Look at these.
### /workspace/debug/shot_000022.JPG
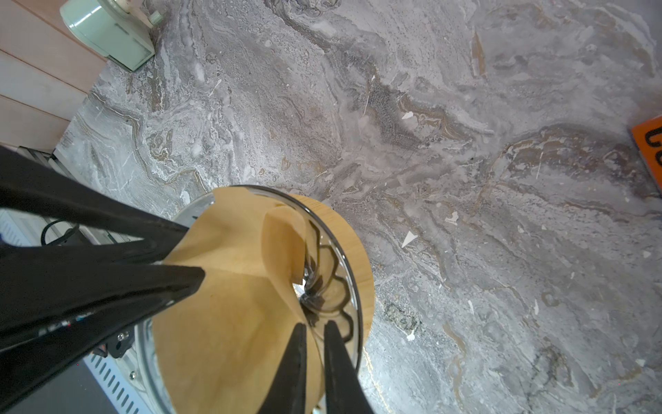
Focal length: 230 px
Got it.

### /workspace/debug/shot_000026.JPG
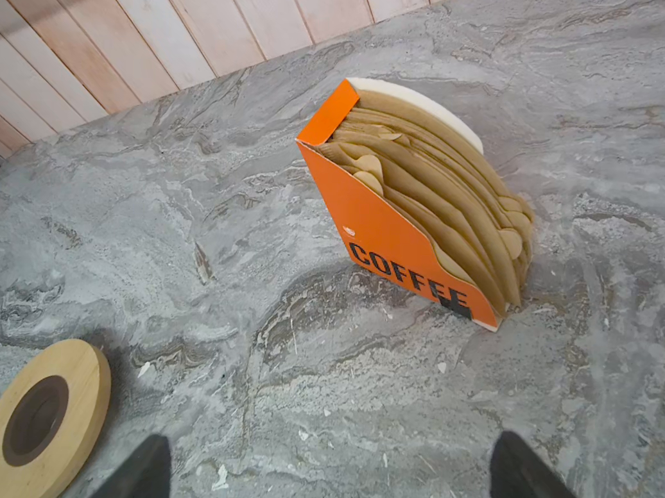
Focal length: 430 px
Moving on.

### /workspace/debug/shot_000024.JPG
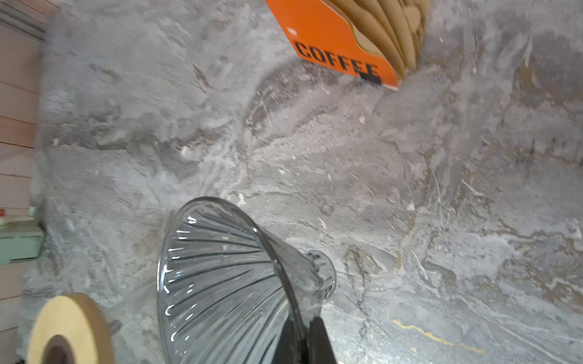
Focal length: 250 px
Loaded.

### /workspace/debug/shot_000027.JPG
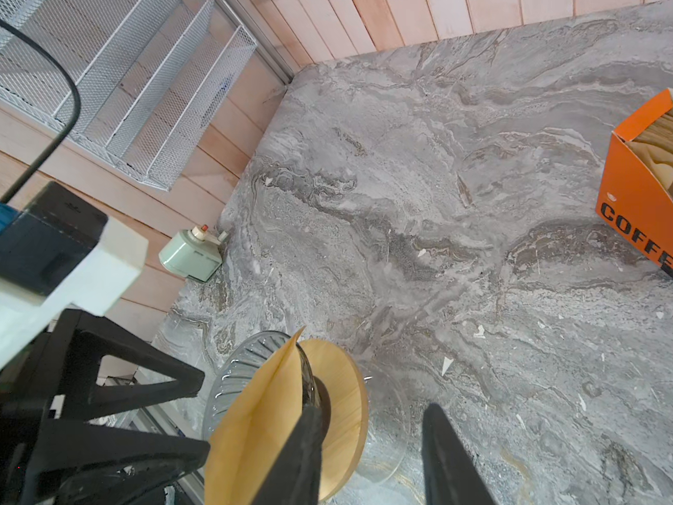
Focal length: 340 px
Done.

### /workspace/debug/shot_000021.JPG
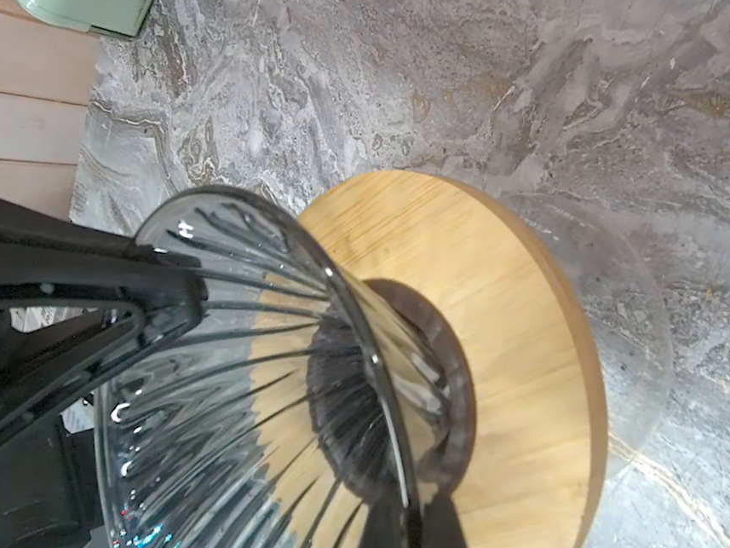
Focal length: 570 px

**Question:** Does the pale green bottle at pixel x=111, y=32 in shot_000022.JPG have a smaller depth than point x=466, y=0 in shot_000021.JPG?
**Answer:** No

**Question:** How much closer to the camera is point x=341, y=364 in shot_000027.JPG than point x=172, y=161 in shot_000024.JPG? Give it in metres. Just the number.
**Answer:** 0.057

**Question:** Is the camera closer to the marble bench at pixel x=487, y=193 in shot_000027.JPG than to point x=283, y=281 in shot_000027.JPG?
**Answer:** Yes

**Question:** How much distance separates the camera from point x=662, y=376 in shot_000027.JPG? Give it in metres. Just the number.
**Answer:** 0.263

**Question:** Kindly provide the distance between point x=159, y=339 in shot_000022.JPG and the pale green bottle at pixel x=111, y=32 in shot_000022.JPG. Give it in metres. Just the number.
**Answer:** 0.413

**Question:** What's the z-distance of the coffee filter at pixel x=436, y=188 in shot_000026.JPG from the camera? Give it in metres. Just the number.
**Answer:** 0.237

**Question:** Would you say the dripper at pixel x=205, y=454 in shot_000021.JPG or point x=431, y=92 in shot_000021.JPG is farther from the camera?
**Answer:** point x=431, y=92 in shot_000021.JPG

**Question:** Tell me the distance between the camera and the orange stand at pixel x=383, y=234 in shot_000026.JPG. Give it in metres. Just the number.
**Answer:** 0.254

